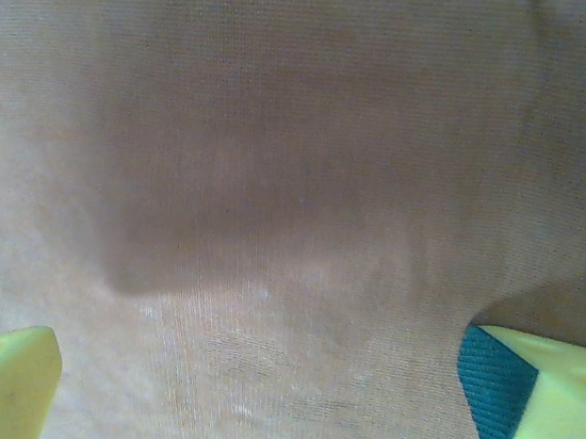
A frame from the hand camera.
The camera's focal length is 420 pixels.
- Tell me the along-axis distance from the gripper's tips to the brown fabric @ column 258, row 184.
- 0.7in.
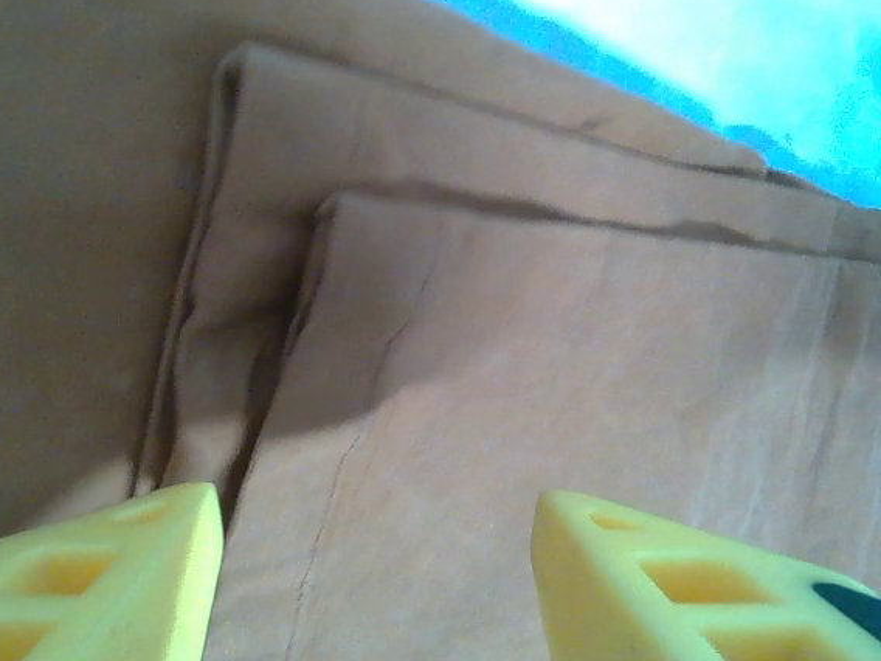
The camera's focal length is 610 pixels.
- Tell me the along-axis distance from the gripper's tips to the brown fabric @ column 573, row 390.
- 2.4in.
